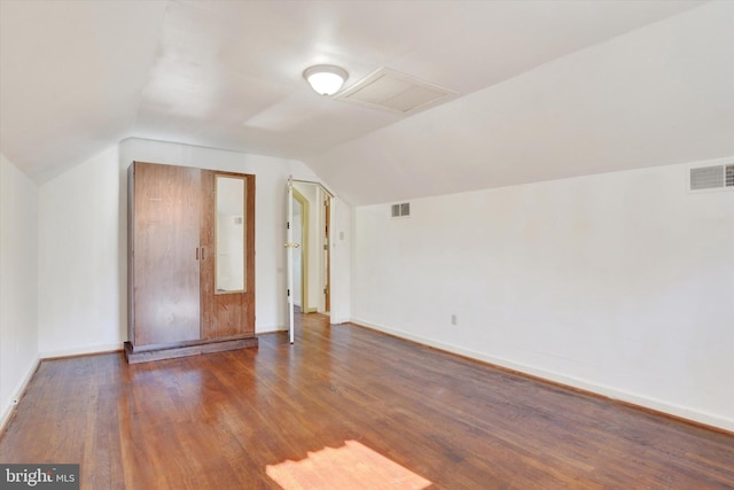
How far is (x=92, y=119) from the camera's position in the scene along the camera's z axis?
293 cm

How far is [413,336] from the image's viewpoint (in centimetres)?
498

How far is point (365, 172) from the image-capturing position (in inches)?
198

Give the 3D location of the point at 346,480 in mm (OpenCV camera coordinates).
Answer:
(-107, 1259, 2039)

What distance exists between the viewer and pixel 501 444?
240cm

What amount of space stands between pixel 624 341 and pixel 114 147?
18.1 feet

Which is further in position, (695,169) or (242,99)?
(242,99)

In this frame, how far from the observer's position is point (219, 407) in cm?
293

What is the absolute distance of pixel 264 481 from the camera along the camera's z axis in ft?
6.64

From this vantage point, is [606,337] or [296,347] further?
[296,347]

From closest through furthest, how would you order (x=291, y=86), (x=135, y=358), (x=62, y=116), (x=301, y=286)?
1. (x=62, y=116)
2. (x=291, y=86)
3. (x=135, y=358)
4. (x=301, y=286)

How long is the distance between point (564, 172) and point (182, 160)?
14.3ft

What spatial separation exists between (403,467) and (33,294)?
3.95 m

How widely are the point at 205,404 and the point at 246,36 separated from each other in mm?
2663

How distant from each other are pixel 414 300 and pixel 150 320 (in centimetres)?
309

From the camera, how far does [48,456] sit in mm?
2250

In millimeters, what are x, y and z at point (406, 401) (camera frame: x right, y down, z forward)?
(319, 1259, 3074)

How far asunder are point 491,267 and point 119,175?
4362mm

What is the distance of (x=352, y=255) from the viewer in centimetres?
606

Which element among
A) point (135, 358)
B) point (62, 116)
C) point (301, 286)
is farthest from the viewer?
point (301, 286)

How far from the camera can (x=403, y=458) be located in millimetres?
2250

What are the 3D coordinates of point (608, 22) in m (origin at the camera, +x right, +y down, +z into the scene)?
(1.32, -1.22, 2.09)
